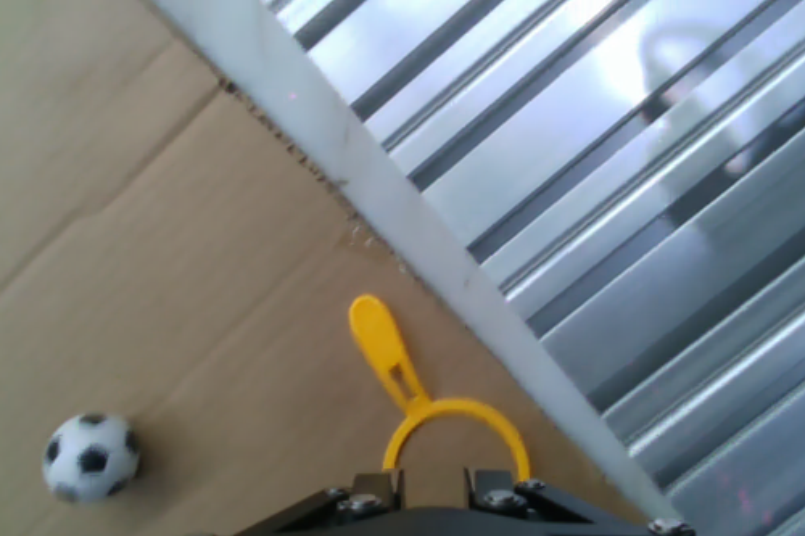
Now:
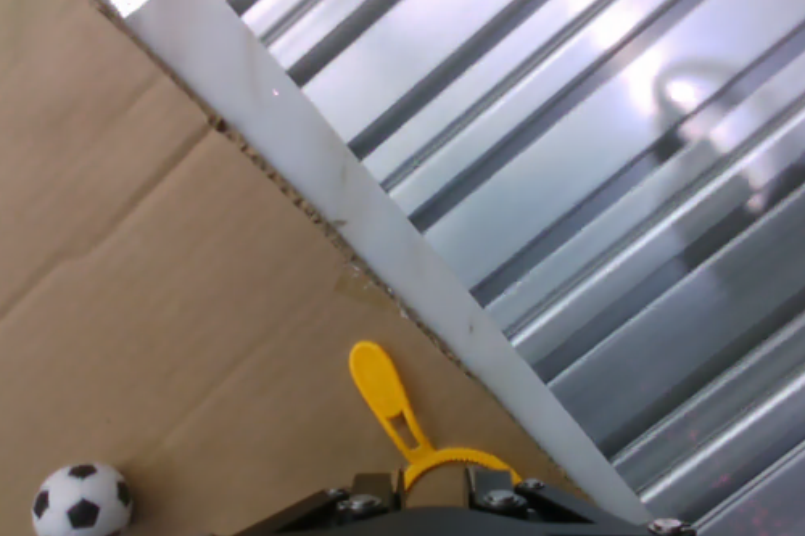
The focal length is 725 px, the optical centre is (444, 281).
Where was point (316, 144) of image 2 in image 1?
[320, 105]
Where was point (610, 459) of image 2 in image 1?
[600, 412]
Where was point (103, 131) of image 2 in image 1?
[116, 95]
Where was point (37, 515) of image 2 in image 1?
[49, 461]
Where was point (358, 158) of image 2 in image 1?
[360, 119]
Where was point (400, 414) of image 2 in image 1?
[397, 365]
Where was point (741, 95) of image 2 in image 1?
[725, 57]
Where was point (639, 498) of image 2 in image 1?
[628, 450]
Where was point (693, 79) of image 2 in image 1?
[678, 43]
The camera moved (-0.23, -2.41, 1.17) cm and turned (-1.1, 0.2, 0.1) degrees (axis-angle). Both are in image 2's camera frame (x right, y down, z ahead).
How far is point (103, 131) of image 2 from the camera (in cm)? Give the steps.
Same point in image 1: (116, 95)
Lens distortion: small
Corrected for the turn = (116, 95) rotated by (1.1, -0.2, -0.1) degrees = (111, 80)
Shift in y = 80 - 131 = -51 px
Pixels from centre = 80 - 281 = -201 px
Depth = (focal length × move down - pixels from centre × move ahead) / shift = (725 × (-2.41) - (-201) × 1.17) / (-51) = (-1747.25 - (-235.17)) / (-51) = -1512.08 / (-51) = 29.6 cm
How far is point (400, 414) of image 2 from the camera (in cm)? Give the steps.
Same point in image 1: (397, 365)
Lens distortion: small
Corrected for the turn = (397, 365) rotated by (1.1, -0.2, -0.1) degrees = (395, 351)
Shift in y = 351 - 414 = -63 px
Pixels from centre = 351 - 281 = 70 px
Depth = (focal length × move down - pixels from centre × move ahead) / shift = (725 × (-2.41) - 70 × 1.17) / (-63) = (-1747.25 - 81.9) / (-63) = -1829.15 / (-63) = 29.0 cm
